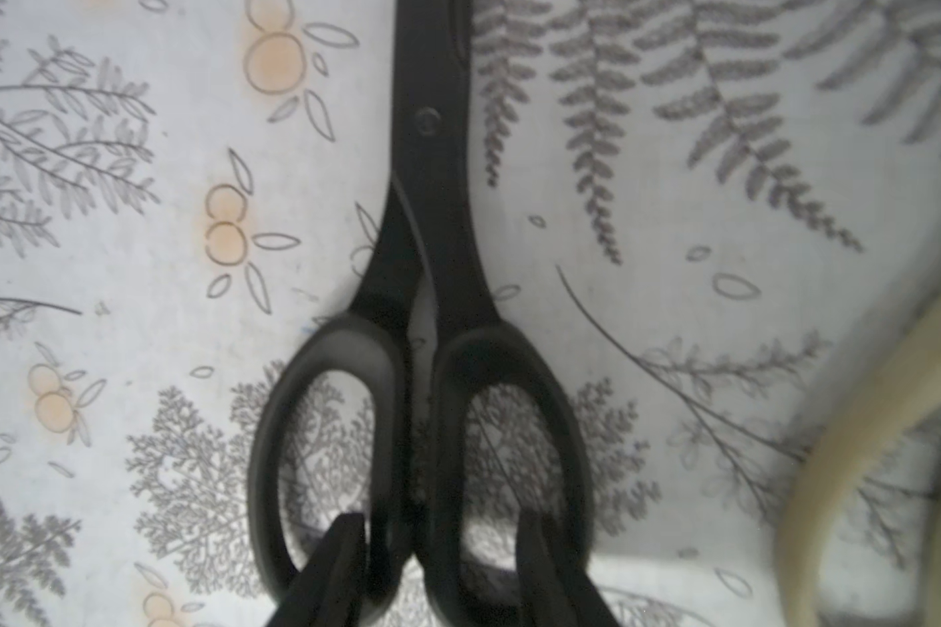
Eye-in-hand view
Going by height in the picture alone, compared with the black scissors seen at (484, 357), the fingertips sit lower.
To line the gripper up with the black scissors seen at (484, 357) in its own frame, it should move 0.8 centimetres to the right and 3.5 centimetres up.
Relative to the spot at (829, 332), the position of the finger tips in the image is lower.
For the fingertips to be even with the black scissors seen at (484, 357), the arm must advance 1.1 centimetres.
